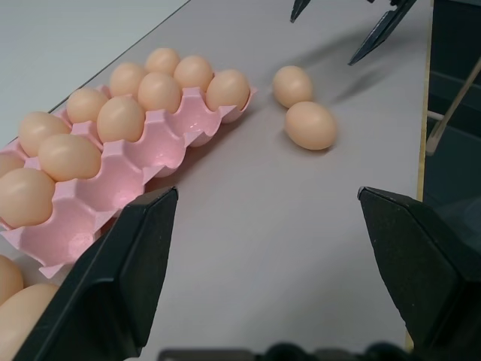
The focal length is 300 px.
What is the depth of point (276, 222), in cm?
21.3
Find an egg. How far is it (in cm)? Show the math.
Position in the image: (310, 125)
Opposite edges: (285, 123), (336, 128)
Apparent size = sqrt((336 - 285)**2 + (128 - 123)**2) = 51 px
Real size ~ 4.2 cm
Depth = focal length * real size / apparent size = 300 * 4.2 / 51 = 24.7 cm
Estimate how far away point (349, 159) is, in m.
0.25
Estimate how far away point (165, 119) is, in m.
0.24
